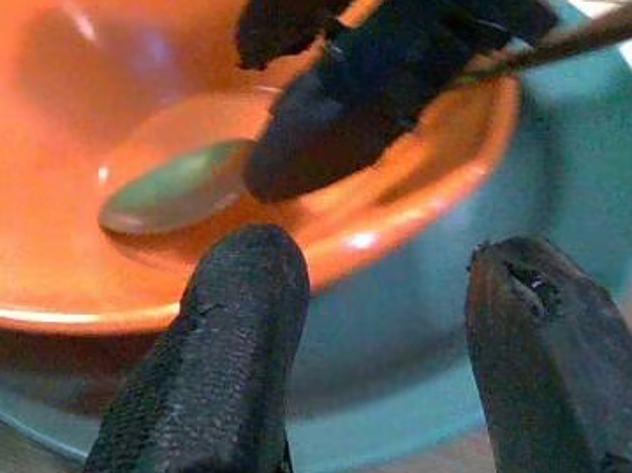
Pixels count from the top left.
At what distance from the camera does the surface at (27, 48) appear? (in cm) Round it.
around 25 cm
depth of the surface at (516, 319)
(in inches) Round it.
around 3 in
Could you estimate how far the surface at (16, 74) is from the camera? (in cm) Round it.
around 25 cm
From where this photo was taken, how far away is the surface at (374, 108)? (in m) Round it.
around 0.17 m
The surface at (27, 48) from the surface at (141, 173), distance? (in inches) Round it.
around 2 in
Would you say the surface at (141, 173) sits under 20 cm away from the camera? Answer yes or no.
no
